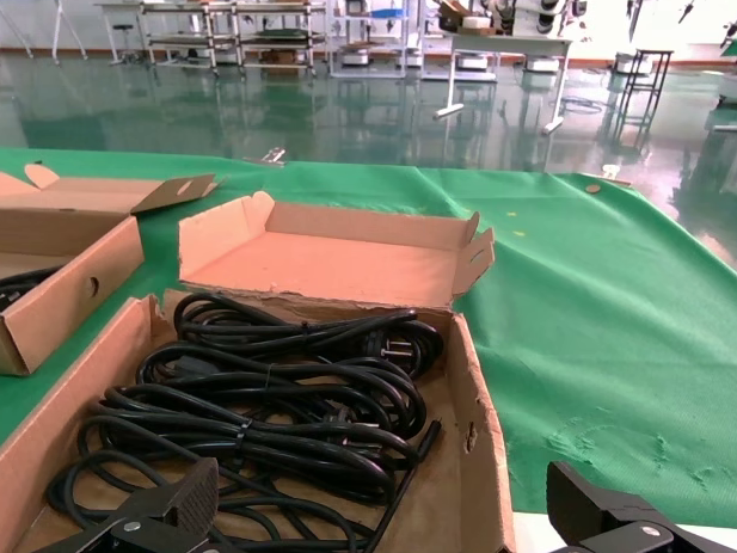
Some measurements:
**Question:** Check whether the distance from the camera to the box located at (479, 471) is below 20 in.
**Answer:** Yes.

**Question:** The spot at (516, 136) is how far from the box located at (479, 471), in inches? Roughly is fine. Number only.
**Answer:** 127

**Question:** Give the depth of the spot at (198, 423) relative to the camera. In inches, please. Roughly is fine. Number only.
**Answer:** 10

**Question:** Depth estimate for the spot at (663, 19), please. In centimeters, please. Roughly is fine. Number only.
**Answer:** 355

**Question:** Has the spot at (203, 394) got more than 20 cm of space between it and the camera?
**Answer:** Yes.

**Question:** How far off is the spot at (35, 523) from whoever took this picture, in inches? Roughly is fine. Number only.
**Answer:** 10

